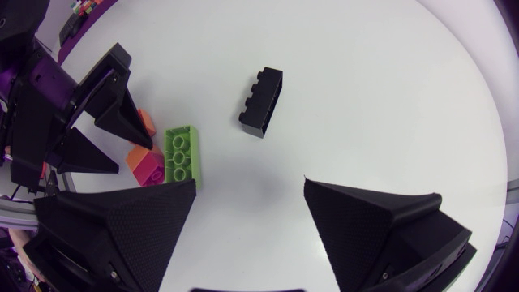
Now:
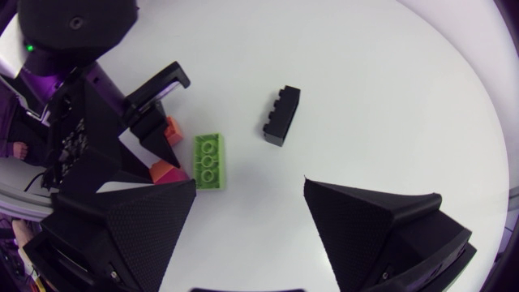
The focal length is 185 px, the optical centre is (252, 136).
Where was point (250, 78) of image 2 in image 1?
[226, 61]
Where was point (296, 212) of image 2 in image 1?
[282, 211]
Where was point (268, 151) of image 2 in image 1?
[248, 143]
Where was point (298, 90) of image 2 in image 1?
[280, 72]
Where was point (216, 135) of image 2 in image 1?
[188, 128]
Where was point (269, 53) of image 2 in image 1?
[248, 33]
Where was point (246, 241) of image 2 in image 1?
[228, 245]
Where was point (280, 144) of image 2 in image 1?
[261, 135]
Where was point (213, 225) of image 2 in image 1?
[192, 229]
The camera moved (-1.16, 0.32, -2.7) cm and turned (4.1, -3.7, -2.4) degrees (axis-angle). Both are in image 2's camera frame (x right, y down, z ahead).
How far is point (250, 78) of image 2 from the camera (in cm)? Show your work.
Same point in image 1: (226, 61)
Lens distortion: small
Corrected for the turn = (226, 61) rotated by (-4.1, 3.7, 2.4) degrees = (241, 76)
Disparity in x = 241 − 250 = -9 px, too small to triangulate
Depth by eye ≈ 25.2 cm
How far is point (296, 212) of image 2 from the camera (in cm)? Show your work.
Same point in image 1: (282, 211)
Lens distortion: too large to triangulate
Depth by eye ≈ 18.4 cm
